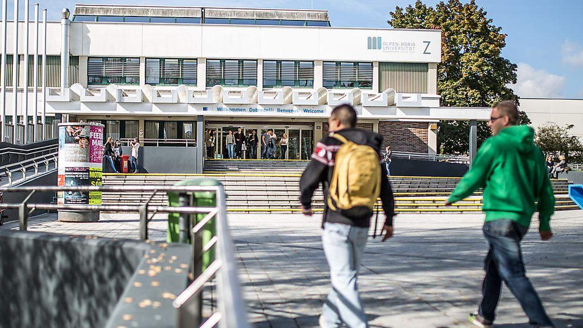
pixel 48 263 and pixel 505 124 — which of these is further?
pixel 48 263

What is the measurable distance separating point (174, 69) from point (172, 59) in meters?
0.66

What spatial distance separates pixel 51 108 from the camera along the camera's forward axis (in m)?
30.8

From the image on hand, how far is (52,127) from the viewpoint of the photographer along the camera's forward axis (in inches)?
1369

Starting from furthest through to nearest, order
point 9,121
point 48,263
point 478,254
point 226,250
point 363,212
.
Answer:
point 9,121 > point 478,254 > point 48,263 > point 363,212 > point 226,250

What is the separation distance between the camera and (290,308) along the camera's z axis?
5.83 m

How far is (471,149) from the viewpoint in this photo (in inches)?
1219

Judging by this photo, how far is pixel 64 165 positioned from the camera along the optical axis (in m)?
16.3

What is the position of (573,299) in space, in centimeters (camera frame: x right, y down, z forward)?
(299, 143, 637)

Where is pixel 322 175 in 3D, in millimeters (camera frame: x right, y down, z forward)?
(225, 81, 4383)

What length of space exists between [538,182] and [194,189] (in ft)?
9.20

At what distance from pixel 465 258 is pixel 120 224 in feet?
31.5

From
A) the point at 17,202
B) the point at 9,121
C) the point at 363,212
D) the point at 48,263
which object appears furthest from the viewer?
the point at 9,121

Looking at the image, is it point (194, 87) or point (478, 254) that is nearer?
point (478, 254)

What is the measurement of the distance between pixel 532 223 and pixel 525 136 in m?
15.3

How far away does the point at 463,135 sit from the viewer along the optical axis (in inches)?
1742

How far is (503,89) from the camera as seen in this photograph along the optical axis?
4347cm

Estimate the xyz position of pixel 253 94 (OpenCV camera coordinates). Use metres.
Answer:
(-2.00, -3.65, 31.55)

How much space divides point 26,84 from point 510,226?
3207 centimetres

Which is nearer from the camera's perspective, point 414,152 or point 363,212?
point 363,212

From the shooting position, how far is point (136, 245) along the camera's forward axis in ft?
17.6

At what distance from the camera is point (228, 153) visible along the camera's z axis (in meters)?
36.4

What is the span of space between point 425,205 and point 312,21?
2274 centimetres
